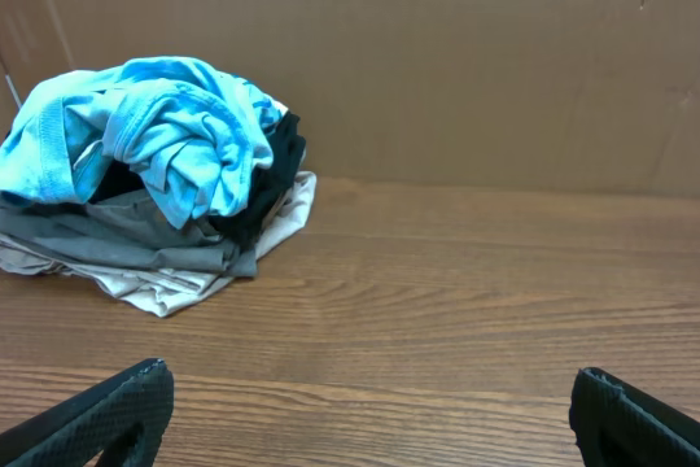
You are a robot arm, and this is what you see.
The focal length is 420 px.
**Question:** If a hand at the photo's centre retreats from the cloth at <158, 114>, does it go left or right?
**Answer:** Right.

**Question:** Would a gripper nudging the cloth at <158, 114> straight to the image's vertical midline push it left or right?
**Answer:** Right.

